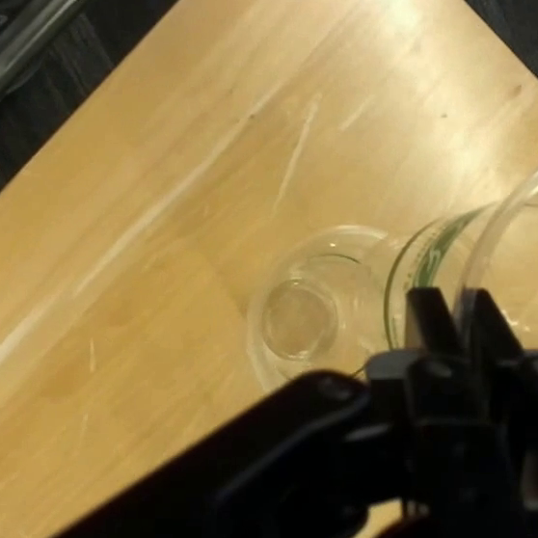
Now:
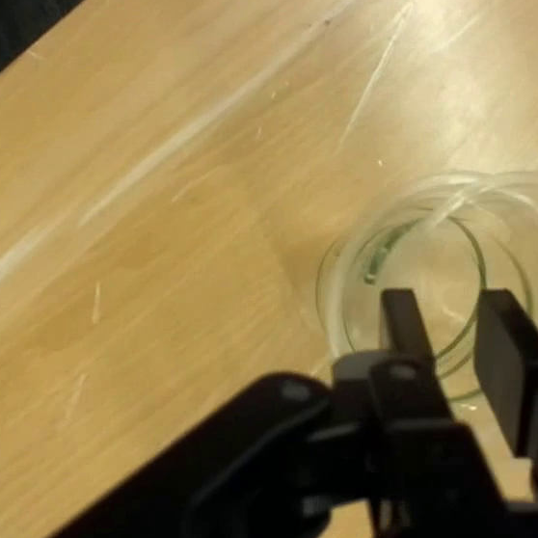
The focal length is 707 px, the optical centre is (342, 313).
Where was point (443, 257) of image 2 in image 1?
[372, 289]
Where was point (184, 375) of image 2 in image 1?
[168, 406]
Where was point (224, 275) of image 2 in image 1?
[191, 323]
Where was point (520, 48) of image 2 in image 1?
[415, 114]
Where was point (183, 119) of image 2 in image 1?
[147, 205]
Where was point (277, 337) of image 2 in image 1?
[240, 368]
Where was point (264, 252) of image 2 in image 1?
[222, 301]
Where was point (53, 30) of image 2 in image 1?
[41, 151]
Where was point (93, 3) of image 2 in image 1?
[68, 127]
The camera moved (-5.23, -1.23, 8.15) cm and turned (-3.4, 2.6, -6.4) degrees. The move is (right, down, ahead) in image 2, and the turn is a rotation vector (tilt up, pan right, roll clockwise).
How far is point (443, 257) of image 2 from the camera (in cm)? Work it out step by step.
Match in image 1: (372, 289)
Lens distortion: small
Corrected for the turn = (372, 289) rotated by (3.4, -2.6, 6.4) degrees = (345, 249)
Shift in x = 345 - 443 = -98 px
Pixels from centre = 345 - 342 = 3 px
Depth = (focal length * move right - pixels from centre * move ahead) / shift = (707 * (-5.23) - 3 * 8.15) / (-98) = (-3697.61 - 24.45) / (-98) = -3722.06 / (-98) = 38.0 cm
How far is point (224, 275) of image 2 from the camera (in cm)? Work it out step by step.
Match in image 1: (191, 323)
Lens distortion: small
Corrected for the turn = (191, 323) rotated by (3.4, -2.6, 6.4) degrees = (159, 262)
Shift in x = 159 - 224 = -65 px
Pixels from centre = 159 - 342 = -183 px
Depth = (focal length * move right - pixels from centre * move ahead) / shift = (707 * (-5.23) - (-183) * 8.15) / (-65) = (-3697.61 - (-1491.45)) / (-65) = -2206.16 / (-65) = 33.9 cm
